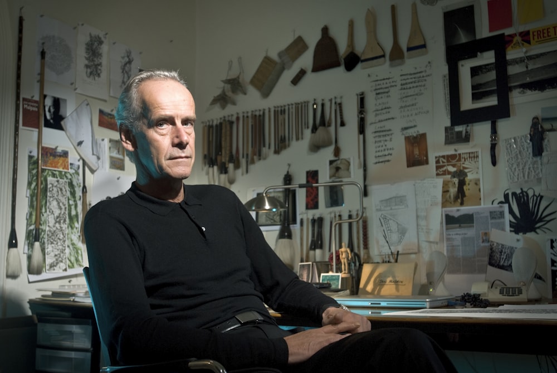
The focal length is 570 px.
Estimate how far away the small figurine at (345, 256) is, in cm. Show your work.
Edges: (344, 242), (347, 273)
Real size across the line of sight ≈ 15.8 cm
Size in pixels = sqrt((347 - 344)^2 + (273 - 242)^2) = 31 px
Depth = focal length * real size / size in pixels = 570 * 15.8 / 31 = 290.5 cm
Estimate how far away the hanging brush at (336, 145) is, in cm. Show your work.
Edges: (336, 98), (336, 158)
Real size across the line of sight ≈ 36.4 cm
Size in pixels = 158 - 98 = 60 px
Depth = focal length * real size / size in pixels = 570 * 36.4 / 60 = 345.8 cm
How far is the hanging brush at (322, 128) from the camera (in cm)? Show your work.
Edges: (321, 103), (331, 145)
Real size across the line of sight ≈ 26.8 cm
Size in pixels = sqrt((331 - 321)^2 + (145 - 103)^2) = 43 px
Depth = focal length * real size / size in pixels = 570 * 26.8 / 43 = 355.3 cm
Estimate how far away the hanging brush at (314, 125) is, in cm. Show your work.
Edges: (313, 99), (316, 152)
Real size across the line of sight ≈ 33.0 cm
Size in pixels = sqrt((316 - 313)^2 + (152 - 99)^2) = 53 px
Depth = focal length * real size / size in pixels = 570 * 33.0 / 53 = 354.9 cm
